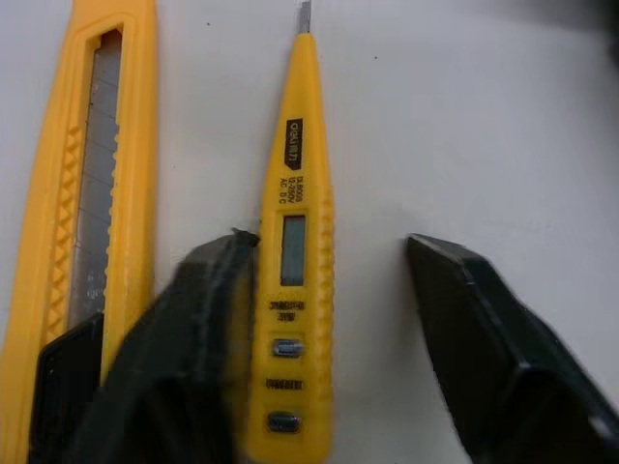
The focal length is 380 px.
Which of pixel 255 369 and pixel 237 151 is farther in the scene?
pixel 237 151

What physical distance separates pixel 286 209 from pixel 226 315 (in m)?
0.04

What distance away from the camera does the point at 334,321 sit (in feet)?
0.31

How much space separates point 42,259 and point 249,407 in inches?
2.50

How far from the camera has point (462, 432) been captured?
0.07 meters

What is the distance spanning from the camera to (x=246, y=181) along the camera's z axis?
0.11 meters

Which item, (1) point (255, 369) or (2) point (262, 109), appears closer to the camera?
(1) point (255, 369)

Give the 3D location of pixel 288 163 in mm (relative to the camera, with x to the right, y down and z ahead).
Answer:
(-5, -18, 98)

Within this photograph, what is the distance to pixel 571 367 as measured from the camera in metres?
0.06

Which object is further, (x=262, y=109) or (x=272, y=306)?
(x=262, y=109)

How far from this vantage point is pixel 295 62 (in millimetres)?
110

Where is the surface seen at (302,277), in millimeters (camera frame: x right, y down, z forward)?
(-1, 11, 91)

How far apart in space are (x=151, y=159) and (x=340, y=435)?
0.09 meters

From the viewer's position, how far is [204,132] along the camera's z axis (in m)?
0.11

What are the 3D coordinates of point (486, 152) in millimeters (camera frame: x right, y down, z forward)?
(53, -24, 111)

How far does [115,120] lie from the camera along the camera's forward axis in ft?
0.35

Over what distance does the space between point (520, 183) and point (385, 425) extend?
7.7cm

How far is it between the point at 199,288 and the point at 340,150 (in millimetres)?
59

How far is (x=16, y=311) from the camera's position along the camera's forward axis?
91mm

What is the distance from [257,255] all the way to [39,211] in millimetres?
59

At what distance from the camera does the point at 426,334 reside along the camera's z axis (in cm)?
9.5
